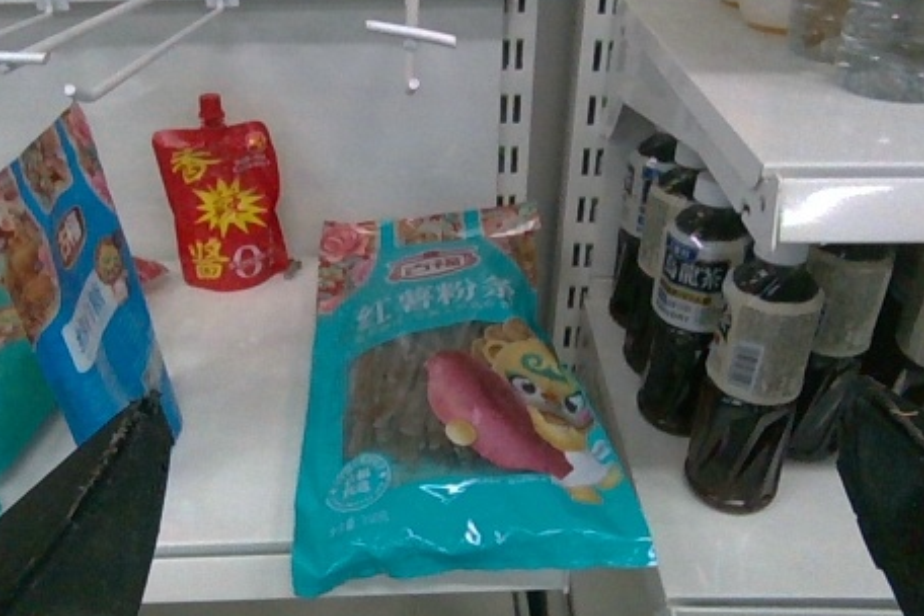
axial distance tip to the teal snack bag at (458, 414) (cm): 31.2
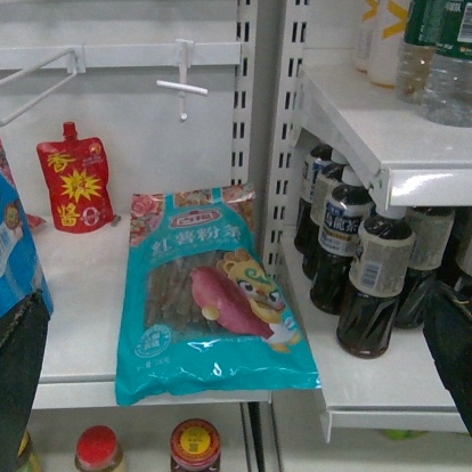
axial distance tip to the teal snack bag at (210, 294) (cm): 32.4
